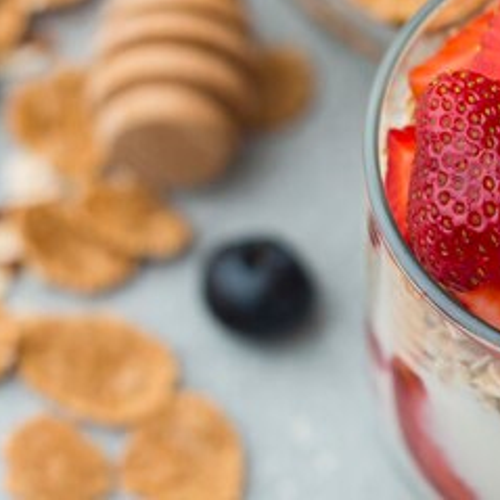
how far away is the sliced strawberry half near (492, 185) from the camera in this shot
In inches, please. Answer in JSON. Answer: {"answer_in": 13.1}
how far away is the stray blueberry on table near (258, 287) from the camera in this shot
In inches, please. Answer in JSON. Answer: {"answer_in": 17.1}
how far away is the spot at (11, 329) from the camera in this shot
In inches, please. Answer in JSON. Answer: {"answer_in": 17.4}
how far away is the honey dipper grooved head near (174, 74) from the camera in this shot
In inches, please. Answer in JSON. Answer: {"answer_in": 17.4}
how far away is the spot at (314, 172) from the camera in this shot
In inches, please. Answer in JSON. Answer: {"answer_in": 18.2}
how far away is the spot at (226, 243) from the camera in this shot
In inches, please. Answer in JSON. Answer: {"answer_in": 17.7}
What is the depth value of the spot at (321, 377)? In inches, please. Answer in JSON. Answer: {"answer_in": 17.4}
Quick check: how far is the honey dipper grooved head near (174, 74) from the spot at (11, 329)? In inches, please. Answer in JSON. Answer: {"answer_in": 2.1}
